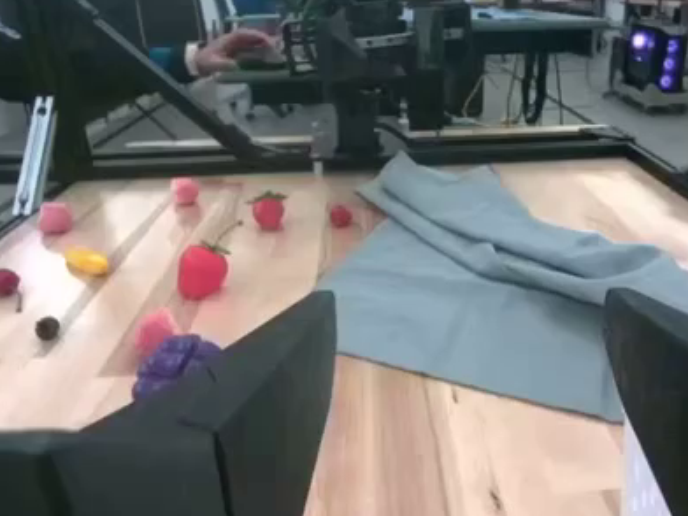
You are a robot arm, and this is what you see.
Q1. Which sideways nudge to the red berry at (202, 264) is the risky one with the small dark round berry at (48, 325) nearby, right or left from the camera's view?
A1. left

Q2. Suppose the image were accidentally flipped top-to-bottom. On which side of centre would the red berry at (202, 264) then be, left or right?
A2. left

